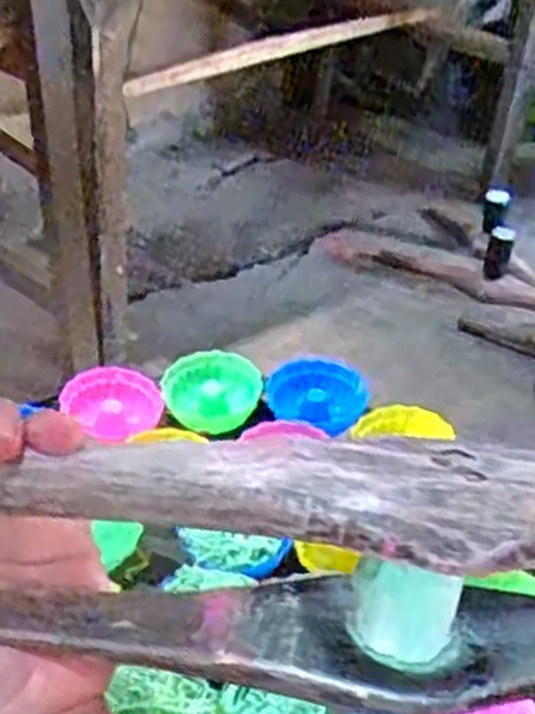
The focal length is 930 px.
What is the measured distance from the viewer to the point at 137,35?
1.463 m

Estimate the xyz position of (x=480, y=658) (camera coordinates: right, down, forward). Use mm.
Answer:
(71, 100, 304)

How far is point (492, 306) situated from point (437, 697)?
3.769 ft

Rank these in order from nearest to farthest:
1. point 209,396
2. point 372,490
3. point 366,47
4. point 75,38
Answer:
point 372,490
point 209,396
point 75,38
point 366,47

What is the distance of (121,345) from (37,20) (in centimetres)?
41.1

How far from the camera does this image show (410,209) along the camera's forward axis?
62.96 inches

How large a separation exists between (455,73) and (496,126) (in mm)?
148

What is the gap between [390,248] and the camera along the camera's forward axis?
1.585 m

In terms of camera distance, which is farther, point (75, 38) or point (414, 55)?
point (414, 55)

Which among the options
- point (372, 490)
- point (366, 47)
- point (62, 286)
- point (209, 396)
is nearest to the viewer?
point (372, 490)

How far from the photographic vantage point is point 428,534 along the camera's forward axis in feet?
0.861

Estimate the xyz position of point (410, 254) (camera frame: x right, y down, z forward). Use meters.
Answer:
(0.230, -0.162, 1.565)

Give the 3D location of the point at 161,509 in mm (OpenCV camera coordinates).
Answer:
(-30, 43, 261)

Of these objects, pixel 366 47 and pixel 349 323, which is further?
pixel 366 47

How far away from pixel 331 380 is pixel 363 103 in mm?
1434

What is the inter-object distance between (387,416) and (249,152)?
4.064ft

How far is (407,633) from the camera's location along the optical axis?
308 millimetres

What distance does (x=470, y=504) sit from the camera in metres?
0.271

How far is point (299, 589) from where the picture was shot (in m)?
0.321

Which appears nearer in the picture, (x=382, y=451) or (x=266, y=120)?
(x=382, y=451)

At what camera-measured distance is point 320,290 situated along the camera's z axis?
146.1cm

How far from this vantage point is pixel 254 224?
172.5 cm

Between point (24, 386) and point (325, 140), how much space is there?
30.32 inches
